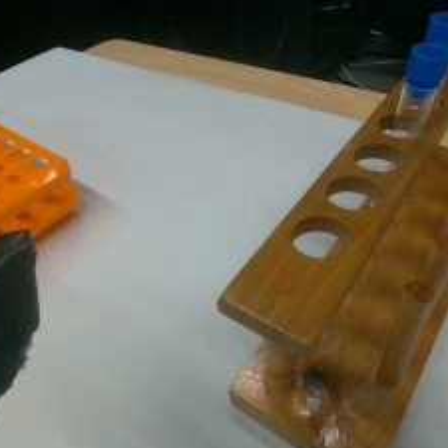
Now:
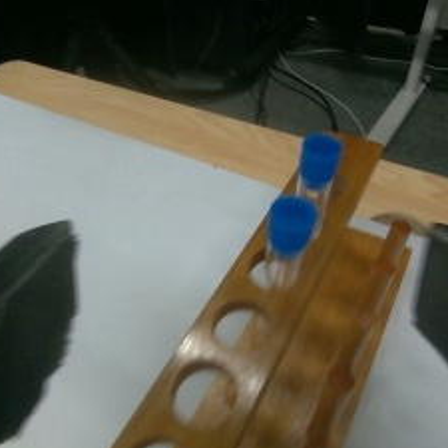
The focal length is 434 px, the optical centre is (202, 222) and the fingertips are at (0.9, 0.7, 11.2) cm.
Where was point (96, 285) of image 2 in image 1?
[210, 189]
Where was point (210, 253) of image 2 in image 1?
[312, 170]
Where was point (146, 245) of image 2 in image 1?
[252, 163]
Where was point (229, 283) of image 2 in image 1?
[363, 134]
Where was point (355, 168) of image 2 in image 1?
out of view
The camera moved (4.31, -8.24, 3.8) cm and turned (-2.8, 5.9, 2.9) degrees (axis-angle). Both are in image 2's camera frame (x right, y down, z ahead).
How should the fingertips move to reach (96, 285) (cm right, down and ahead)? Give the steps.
Match in image 1: (210, 189)
Lens distortion: small
Corrected for the turn = (210, 189) rotated by (2.8, -5.9, -2.9) degrees = (163, 168)
Parallax in y = 168 - 285 = -117 px
Pixels from centre = 168 - 222 = -54 px
Depth = (focal length * move down - pixels from centre * move ahead) / parallax = (434 * (-8.24) - (-54) * 3.8) / (-117) = (-3576.16 - (-205.2)) / (-117) = -3370.96 / (-117) = 28.8 cm
Right of the camera = (x - centre x) * depth / focal length = (96 - 202) * 28.8 / 434 = -7.0 cm
Down from the camera = (y - centre y) * depth / focal length = (285 - 222) * 28.8 / 434 = 4.2 cm
From the fingertips = (right, down, depth) - fingertips = (-7.0, 4.2, 28.8) - (0.9, 0.7, 11.2) = (-7.9, 3.5, 17.6) cm
Between the fingers? no
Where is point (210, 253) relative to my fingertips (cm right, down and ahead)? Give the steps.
Match in image 1: (312, 170)
Lens distortion: small
Corrected for the turn = (312, 170) rotated by (2.8, -5.9, -2.9) degrees = (263, 145)
Parallax in y = 145 - 253 = -108 px
Pixels from centre = 145 - 222 = -77 px
Depth = (focal length * move down - pixels from centre * move ahead) / parallax = (434 * (-8.24) - (-77) * 3.8) / (-108) = (-3576.16 - (-292.6)) / (-108) = -3283.56 / (-108) = 30.4 cm
Right of the camera = (x - centre x) * depth / focal length = (210 - 202) * 30.4 / 434 = 0.6 cm
Down from the camera = (y - centre y) * depth / focal length = (253 - 222) * 30.4 / 434 = 2.2 cm
From the fingertips = (right, down, depth) - fingertips = (0.6, 2.2, 30.4) - (0.9, 0.7, 11.2) = (-0.3, 1.5, 19.2) cm
Between the fingers? no
